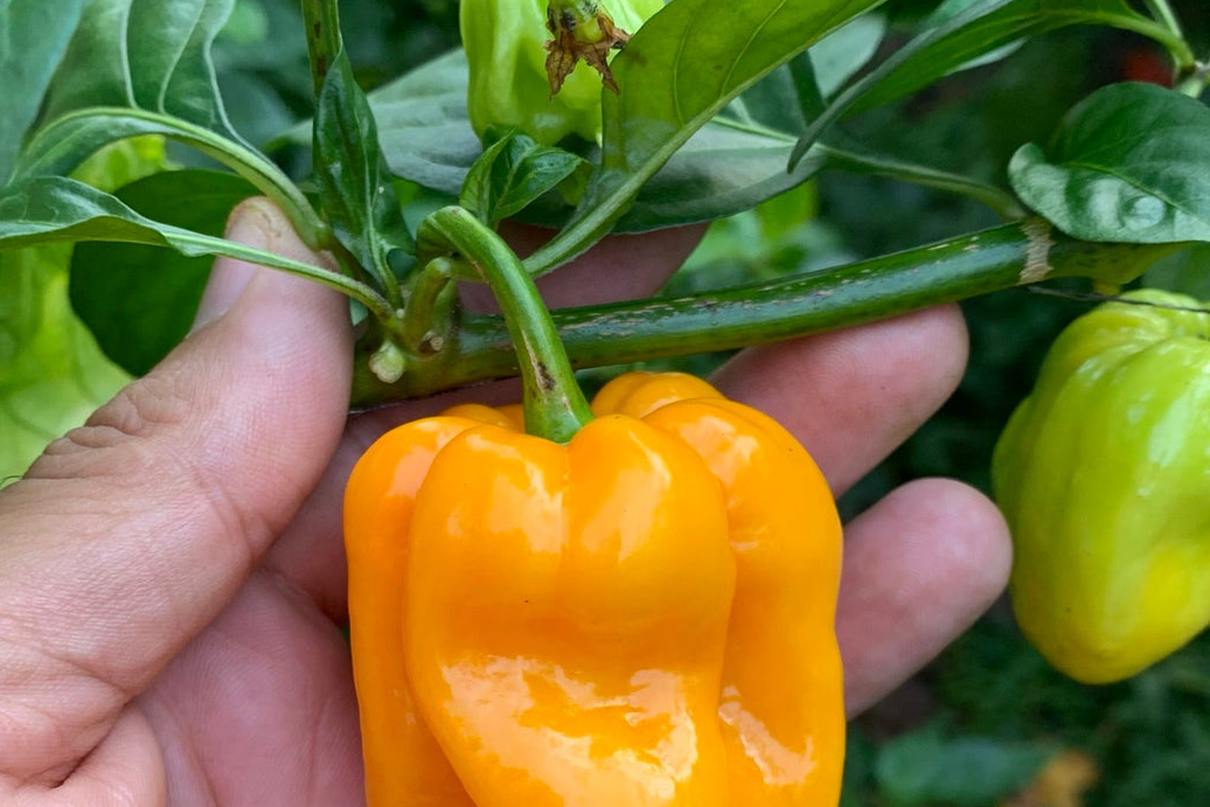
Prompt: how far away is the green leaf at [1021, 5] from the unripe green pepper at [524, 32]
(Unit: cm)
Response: roughly 5.7 cm

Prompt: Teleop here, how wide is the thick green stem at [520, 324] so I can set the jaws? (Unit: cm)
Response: It measures about 0.5 cm.

